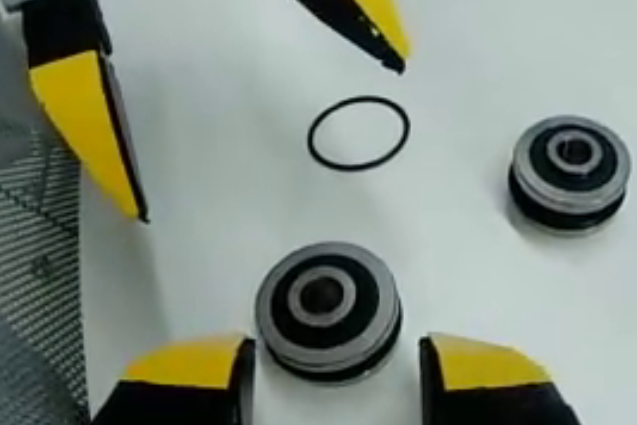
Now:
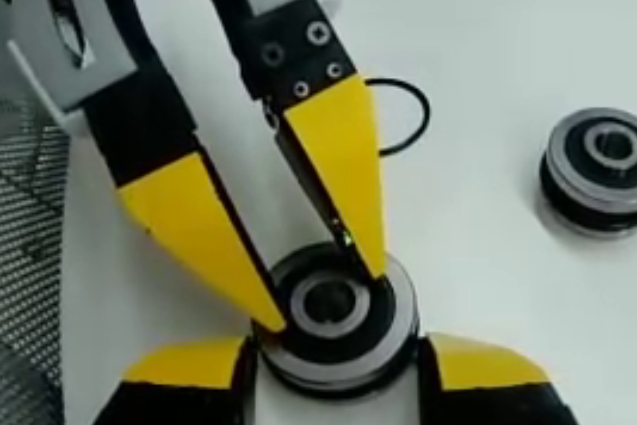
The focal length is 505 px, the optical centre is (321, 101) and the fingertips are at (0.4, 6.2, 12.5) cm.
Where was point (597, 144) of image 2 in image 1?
[559, 151]
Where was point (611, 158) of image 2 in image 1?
[573, 164]
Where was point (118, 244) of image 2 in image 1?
[126, 256]
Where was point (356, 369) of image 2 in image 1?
[346, 351]
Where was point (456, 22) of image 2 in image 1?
[432, 36]
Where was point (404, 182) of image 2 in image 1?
[386, 192]
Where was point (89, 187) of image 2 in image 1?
[91, 196]
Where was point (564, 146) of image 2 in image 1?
[528, 154]
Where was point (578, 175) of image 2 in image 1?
[542, 181]
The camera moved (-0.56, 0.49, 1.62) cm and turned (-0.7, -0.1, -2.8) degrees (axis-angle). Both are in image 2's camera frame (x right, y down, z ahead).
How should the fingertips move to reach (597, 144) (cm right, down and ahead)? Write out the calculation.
Same point in image 1: (559, 151)
Lens distortion: too large to triangulate
Estimated depth ≈ 13.8 cm
Right of the camera ≈ 8.4 cm
Down from the camera ≈ 1.3 cm
From the fingertips = (right, down, depth) − fingertips = (8.4, 1.3, 13.8) − (0.4, 6.2, 12.5) = (8.0, -4.9, 1.3) cm
Between the fingers? no
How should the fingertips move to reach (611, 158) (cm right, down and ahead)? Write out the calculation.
Same point in image 1: (573, 164)
Lens distortion: too large to triangulate
Estimated depth ≈ 13.3 cm
Right of the camera ≈ 8.7 cm
Down from the camera ≈ 1.7 cm
From the fingertips = (right, down, depth) − fingertips = (8.7, 1.7, 13.3) − (0.4, 6.2, 12.5) = (8.3, -4.5, 0.8) cm
Between the fingers? no
